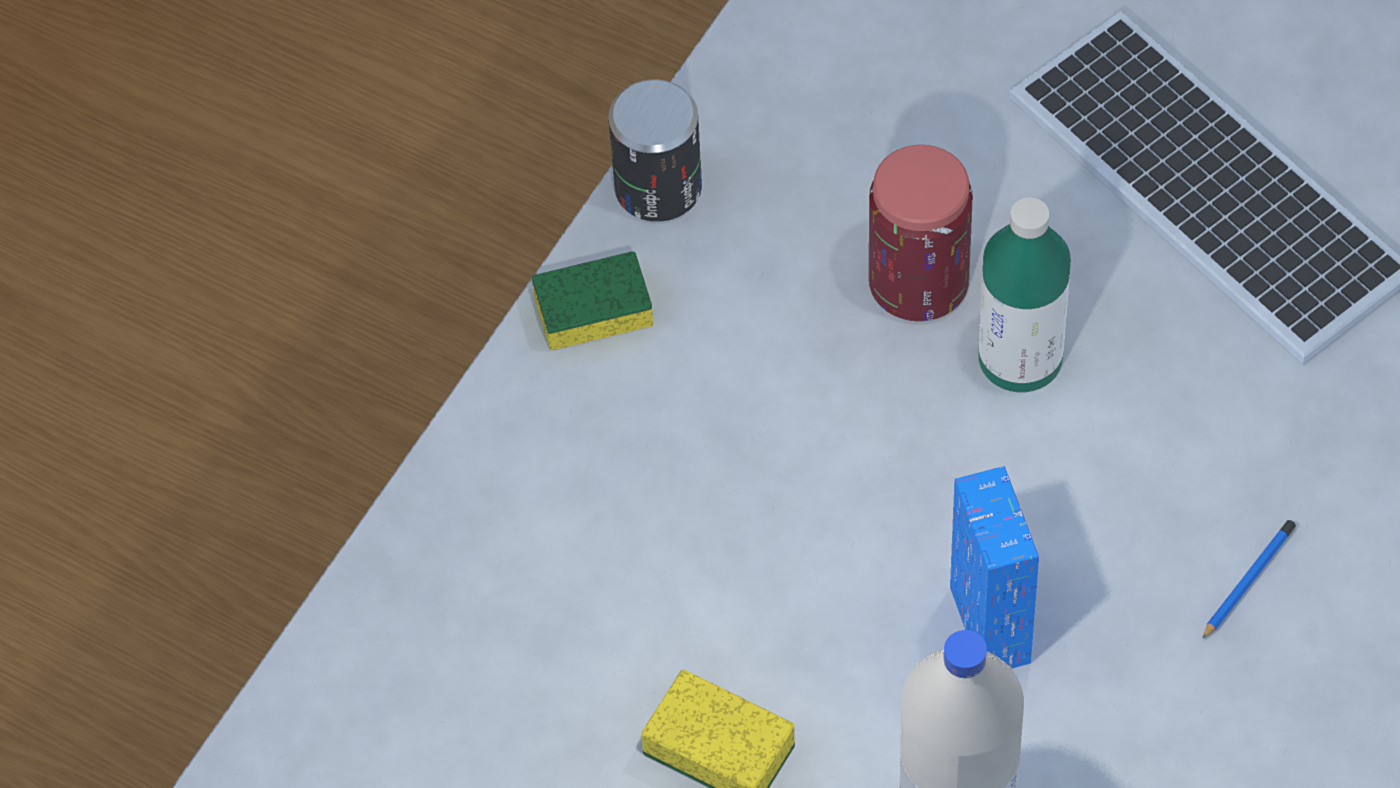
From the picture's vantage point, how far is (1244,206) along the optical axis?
342.2cm

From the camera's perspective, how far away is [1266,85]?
3.505 metres

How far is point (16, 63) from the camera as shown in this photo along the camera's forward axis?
440.5 cm

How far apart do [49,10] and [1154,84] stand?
1.459 m

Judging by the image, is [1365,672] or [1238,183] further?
[1238,183]

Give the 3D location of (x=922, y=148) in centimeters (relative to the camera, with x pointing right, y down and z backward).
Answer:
(17.9, -19.8, -330.1)

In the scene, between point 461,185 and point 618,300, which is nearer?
point 618,300

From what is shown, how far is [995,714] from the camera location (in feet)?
9.542

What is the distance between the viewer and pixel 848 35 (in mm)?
3547

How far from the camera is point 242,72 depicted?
4389 millimetres

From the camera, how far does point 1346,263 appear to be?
3.386m

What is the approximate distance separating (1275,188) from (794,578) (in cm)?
54.2

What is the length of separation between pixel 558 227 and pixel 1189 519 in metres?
1.160

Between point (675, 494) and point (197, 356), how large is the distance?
1027 mm

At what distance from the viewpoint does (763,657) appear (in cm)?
322.7

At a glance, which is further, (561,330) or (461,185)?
(461,185)

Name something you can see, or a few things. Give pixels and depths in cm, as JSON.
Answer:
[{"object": "sponge", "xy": [717, 736], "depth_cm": 315.1}, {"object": "keyboard", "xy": [1212, 185], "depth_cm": 343.1}]

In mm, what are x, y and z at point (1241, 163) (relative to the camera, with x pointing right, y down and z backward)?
(455, -194, -3442)
